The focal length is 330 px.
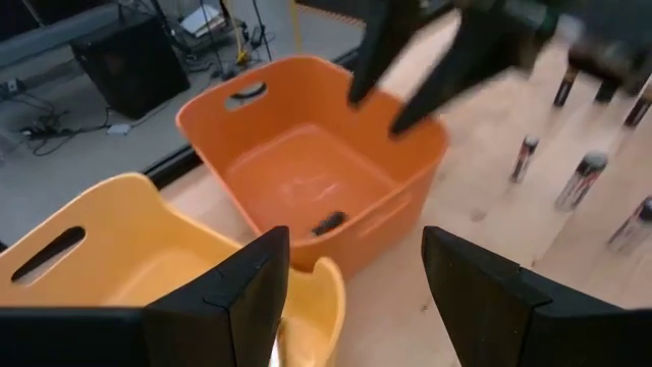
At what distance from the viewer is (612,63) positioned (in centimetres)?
12.3

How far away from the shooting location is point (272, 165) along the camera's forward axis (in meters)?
0.334

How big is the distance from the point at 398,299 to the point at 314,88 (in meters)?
0.217

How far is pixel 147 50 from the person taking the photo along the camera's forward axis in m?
1.998

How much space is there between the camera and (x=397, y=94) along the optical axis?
39.5 cm

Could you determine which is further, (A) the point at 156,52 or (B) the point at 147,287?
(A) the point at 156,52

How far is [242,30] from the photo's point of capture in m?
2.693

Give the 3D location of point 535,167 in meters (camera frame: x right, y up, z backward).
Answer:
(0.181, 0.017, -0.288)

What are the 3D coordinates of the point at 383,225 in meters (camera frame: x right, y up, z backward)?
(0.035, -0.025, -0.213)

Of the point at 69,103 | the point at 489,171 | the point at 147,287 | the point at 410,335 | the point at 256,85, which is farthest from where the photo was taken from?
the point at 69,103

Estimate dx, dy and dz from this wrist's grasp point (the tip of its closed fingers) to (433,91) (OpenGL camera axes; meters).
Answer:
(0.045, 0.069, -0.063)

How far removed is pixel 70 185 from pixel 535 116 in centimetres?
214.9

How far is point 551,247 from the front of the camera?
23.5 cm

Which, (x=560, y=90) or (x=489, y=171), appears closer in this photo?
(x=489, y=171)

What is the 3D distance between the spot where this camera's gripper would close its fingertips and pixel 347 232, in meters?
0.078

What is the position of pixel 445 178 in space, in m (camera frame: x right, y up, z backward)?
(0.104, 0.007, -0.293)

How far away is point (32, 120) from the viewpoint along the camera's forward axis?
7.525ft

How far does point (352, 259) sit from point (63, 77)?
300.8 cm

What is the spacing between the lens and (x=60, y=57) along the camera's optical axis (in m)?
2.261

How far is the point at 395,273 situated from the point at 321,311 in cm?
6.5

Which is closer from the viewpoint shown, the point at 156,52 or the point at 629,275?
the point at 629,275

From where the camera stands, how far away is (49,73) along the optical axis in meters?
2.337

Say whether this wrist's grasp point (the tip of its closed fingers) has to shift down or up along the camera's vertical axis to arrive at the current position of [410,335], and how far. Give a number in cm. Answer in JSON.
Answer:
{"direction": "down", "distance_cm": 7.5}

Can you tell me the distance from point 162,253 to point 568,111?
0.407 metres

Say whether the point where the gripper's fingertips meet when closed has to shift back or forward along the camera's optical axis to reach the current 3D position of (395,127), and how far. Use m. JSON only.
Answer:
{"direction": "forward", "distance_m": 0.077}

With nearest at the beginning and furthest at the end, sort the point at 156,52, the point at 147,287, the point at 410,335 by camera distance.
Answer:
the point at 410,335, the point at 147,287, the point at 156,52

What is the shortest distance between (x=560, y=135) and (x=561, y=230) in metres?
0.117
